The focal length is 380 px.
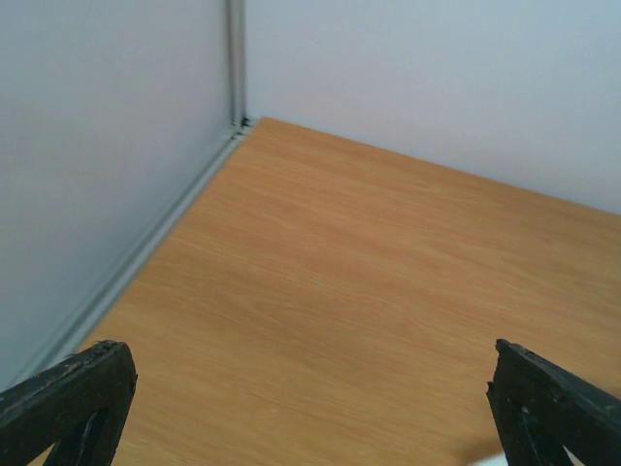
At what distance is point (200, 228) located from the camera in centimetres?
49.8

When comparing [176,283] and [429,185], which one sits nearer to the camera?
[176,283]

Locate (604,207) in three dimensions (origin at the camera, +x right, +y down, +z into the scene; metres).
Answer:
(0.478, -0.037, 0.604)

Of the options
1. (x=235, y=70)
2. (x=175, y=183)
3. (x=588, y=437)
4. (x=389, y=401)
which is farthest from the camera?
(x=235, y=70)

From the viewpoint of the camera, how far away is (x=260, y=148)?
2.051ft

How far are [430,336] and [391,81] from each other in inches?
14.84

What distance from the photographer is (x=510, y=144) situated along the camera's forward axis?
1.912 feet

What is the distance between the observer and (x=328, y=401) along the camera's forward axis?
0.368m

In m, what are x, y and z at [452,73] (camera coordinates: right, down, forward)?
(0.207, -0.224, 0.538)

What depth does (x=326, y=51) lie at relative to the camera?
576mm

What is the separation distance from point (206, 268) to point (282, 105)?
1.140 feet

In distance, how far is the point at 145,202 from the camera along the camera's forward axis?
52.2 cm

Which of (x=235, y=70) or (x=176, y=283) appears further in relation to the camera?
(x=235, y=70)

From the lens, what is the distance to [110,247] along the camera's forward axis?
0.478 meters

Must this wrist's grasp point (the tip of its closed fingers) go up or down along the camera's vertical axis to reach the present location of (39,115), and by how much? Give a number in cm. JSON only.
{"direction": "up", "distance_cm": 13.5}

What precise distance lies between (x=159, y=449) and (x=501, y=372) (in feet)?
1.093

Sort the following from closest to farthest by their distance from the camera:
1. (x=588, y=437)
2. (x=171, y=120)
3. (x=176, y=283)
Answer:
(x=588, y=437), (x=176, y=283), (x=171, y=120)

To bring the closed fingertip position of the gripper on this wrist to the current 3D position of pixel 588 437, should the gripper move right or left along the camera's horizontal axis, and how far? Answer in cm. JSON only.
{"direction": "right", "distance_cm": 4.6}

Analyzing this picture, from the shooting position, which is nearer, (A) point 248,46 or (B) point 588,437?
(B) point 588,437

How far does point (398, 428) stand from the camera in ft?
1.175

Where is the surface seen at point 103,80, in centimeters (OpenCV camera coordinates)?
(-20.9, -15.4, 38.5)

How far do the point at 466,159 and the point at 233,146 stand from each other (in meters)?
0.392

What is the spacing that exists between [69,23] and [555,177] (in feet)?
2.182

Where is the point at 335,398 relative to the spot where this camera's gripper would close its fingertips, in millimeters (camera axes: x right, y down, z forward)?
(27, 131, 275)

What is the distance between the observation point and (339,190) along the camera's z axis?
57.4cm

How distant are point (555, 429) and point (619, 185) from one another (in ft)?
2.197

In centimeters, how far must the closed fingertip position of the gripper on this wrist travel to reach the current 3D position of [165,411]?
31.3
